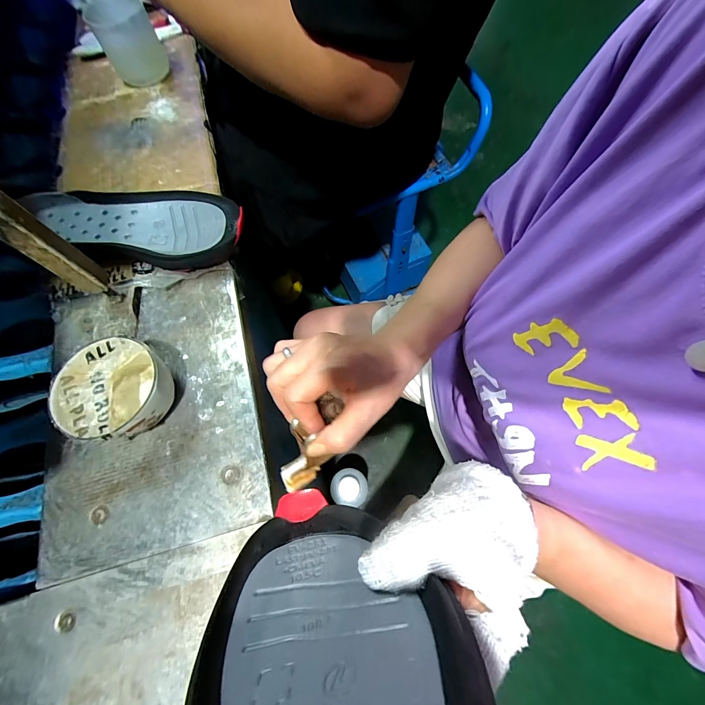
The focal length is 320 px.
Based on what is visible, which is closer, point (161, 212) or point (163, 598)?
point (163, 598)

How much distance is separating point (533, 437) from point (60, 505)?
18.71 inches

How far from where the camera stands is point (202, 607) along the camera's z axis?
0.306 metres

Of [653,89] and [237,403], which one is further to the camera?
[237,403]

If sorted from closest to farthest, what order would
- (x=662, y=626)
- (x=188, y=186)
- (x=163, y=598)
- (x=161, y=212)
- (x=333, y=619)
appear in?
(x=333, y=619) < (x=662, y=626) < (x=163, y=598) < (x=161, y=212) < (x=188, y=186)

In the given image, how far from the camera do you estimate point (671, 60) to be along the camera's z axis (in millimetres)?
155

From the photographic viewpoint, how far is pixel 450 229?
132.7 centimetres

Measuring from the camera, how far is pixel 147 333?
0.419 m

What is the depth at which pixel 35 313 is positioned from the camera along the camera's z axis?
515mm

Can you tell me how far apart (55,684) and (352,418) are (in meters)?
0.377

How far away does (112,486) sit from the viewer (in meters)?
0.352

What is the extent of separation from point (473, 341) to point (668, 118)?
171 millimetres

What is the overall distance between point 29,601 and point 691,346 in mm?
566

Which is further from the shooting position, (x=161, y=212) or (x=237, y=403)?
(x=161, y=212)

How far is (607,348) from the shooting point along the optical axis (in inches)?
7.76

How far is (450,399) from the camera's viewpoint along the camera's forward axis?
39.0cm

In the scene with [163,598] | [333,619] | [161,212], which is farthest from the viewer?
[161,212]

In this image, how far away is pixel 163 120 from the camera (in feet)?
1.895

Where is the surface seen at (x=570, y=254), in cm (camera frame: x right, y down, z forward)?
(13.9, -6.2, 20.5)

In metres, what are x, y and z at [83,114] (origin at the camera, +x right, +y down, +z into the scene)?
(-0.517, -0.458, 0.618)

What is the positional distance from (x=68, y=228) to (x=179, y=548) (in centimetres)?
45.4

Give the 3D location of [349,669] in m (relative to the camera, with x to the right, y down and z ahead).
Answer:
(-0.001, 0.128, 0.130)

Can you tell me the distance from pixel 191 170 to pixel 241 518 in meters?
0.525
